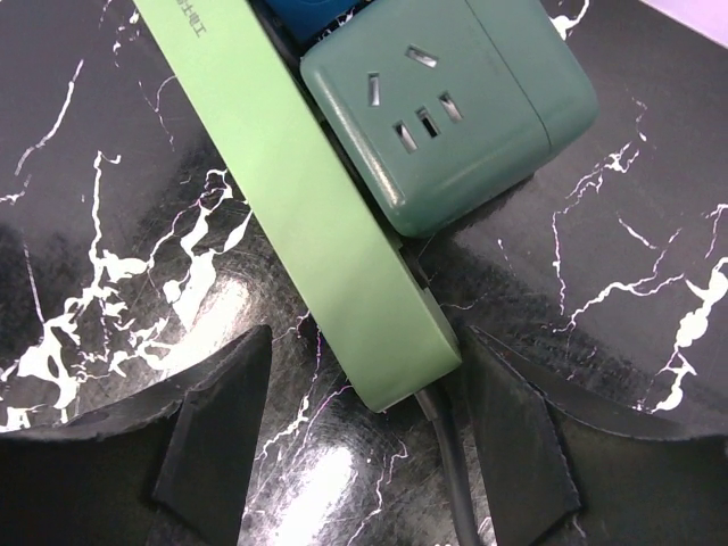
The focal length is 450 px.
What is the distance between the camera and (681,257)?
157 millimetres

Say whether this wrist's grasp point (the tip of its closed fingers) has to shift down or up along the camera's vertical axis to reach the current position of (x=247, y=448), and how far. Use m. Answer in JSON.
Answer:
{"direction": "down", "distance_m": 0.027}

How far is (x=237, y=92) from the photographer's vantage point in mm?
121

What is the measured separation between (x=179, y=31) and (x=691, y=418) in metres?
0.207

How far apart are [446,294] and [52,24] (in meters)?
0.194

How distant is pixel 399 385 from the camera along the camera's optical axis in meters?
0.125

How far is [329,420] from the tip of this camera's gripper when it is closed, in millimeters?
41

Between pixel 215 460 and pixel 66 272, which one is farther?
pixel 66 272

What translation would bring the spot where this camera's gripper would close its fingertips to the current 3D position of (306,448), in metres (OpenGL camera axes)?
(-0.022, -0.045, -0.019)

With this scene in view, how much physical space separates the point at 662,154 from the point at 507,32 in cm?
9.2

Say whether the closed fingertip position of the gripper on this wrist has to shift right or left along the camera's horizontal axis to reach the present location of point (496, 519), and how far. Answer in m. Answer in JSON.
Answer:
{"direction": "right", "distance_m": 0.033}

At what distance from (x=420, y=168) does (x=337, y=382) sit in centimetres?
9.2

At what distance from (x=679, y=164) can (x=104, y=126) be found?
8.68 inches

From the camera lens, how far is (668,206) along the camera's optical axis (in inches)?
6.20

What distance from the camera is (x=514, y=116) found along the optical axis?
0.105 metres

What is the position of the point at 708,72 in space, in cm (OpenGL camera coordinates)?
(12.1, 7.3, -15.7)

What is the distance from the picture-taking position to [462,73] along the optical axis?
0.106 meters

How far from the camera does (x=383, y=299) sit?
12.1 centimetres

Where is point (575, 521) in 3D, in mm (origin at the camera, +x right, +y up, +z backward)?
(32, -38, -68)

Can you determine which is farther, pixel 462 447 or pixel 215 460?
pixel 462 447

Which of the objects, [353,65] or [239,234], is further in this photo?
[239,234]

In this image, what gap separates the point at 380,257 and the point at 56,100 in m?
0.160

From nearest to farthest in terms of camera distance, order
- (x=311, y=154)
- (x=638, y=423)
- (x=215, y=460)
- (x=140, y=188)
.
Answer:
(x=638, y=423)
(x=215, y=460)
(x=311, y=154)
(x=140, y=188)

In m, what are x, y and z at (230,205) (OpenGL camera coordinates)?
(-0.054, 0.028, -0.173)

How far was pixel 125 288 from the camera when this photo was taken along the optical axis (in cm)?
17.6

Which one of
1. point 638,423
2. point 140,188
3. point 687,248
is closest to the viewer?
point 638,423

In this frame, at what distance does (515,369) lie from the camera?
0.102m
